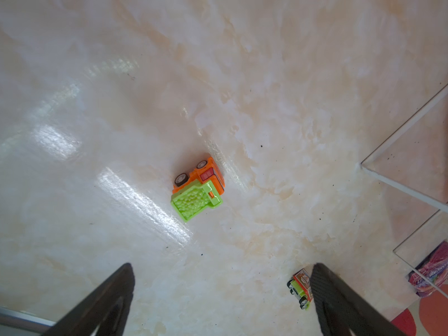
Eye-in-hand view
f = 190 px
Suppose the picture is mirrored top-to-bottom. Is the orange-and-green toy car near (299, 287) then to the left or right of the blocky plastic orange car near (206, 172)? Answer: right
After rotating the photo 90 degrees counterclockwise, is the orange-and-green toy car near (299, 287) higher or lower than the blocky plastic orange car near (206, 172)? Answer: higher
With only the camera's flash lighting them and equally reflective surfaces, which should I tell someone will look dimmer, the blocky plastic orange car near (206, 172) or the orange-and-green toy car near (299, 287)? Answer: the orange-and-green toy car
